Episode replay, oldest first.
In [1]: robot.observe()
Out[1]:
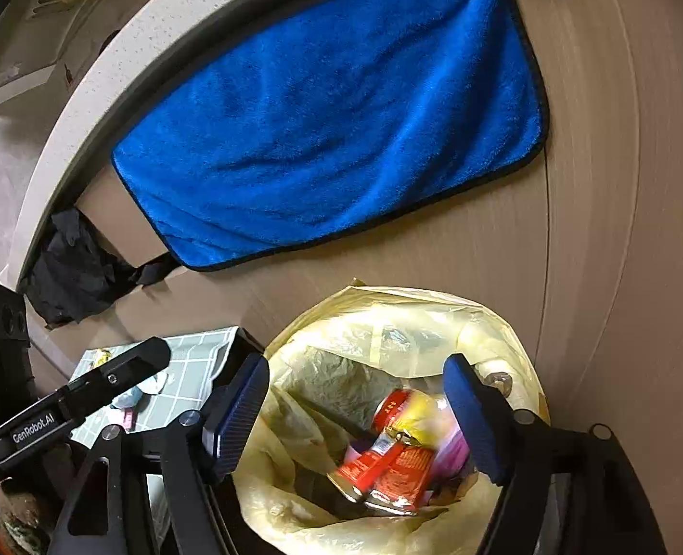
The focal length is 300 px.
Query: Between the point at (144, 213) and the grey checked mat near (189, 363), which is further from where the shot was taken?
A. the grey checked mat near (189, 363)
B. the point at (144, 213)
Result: A
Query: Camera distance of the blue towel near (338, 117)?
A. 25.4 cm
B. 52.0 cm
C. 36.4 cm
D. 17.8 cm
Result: D
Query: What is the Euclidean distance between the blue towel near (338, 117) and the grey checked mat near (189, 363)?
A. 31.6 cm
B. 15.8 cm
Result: A
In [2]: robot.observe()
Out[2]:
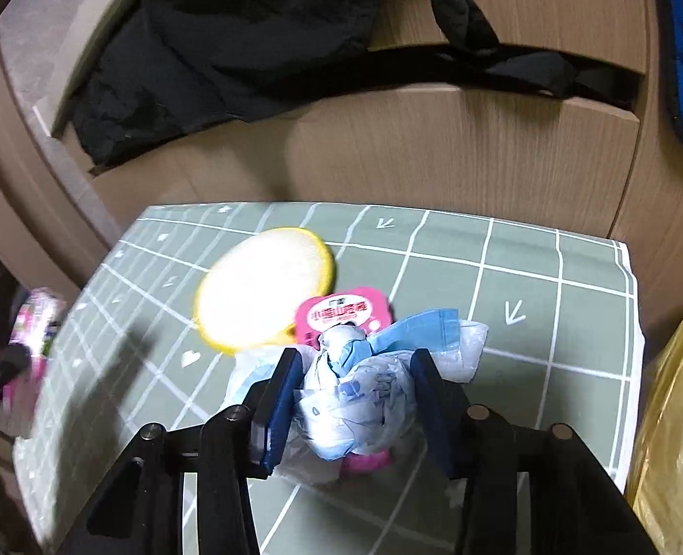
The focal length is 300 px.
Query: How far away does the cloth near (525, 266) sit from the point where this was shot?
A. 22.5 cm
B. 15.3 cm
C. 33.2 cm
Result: B
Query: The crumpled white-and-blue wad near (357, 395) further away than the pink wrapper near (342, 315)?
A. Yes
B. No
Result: B
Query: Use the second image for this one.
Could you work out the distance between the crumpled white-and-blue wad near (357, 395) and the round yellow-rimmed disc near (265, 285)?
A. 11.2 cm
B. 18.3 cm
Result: A
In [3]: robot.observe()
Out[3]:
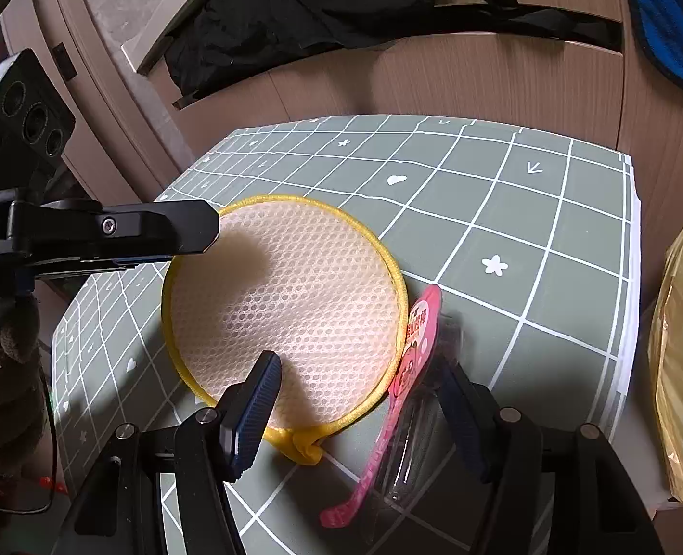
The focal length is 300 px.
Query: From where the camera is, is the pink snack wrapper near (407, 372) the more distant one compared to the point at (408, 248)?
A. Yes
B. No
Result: B
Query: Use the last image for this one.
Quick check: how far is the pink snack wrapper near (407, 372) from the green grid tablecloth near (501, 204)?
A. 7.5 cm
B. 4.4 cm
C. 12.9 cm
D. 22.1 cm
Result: C
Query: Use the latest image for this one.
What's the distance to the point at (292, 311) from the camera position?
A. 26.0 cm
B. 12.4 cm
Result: B
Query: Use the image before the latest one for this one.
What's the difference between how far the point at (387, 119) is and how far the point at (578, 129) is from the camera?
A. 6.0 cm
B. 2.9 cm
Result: A
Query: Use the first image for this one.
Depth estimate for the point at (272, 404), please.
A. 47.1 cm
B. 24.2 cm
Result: B
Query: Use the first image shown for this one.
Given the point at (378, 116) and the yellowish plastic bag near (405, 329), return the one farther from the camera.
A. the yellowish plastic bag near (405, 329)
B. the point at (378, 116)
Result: A
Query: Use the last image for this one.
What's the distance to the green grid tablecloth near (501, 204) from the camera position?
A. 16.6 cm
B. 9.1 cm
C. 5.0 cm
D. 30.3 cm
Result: A
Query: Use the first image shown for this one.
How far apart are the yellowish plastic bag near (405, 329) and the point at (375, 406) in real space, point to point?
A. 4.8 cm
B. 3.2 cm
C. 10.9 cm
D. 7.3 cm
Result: C
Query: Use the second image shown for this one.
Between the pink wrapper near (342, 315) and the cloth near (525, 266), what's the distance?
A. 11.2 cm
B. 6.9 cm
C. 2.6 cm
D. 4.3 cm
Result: A
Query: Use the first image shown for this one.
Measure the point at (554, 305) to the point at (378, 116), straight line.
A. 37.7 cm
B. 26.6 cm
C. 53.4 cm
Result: B
